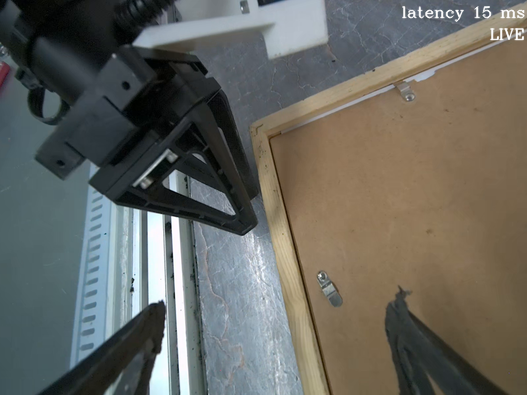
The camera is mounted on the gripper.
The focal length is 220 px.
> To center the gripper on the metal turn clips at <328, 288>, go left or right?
right
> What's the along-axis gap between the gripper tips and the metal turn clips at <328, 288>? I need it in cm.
approximately 4.6 cm
